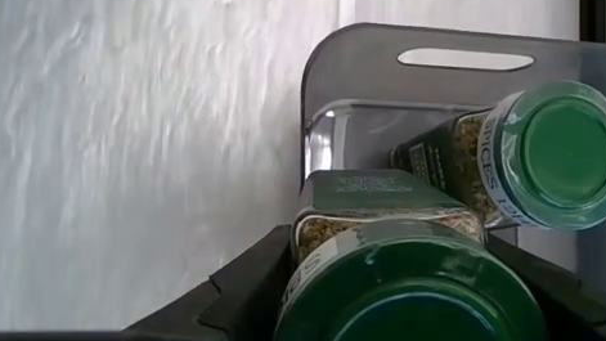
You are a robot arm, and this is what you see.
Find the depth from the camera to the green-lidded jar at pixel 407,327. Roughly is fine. 60mm.
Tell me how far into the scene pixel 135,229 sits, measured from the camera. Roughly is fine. 209mm.
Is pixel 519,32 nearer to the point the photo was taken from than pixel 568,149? No.
